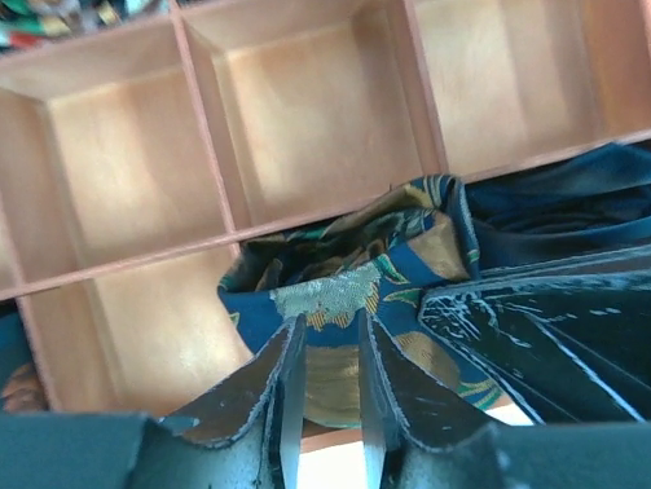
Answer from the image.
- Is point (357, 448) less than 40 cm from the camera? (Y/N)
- Y
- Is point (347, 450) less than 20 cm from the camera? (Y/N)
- N
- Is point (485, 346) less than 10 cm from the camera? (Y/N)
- N
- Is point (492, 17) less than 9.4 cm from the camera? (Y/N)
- N
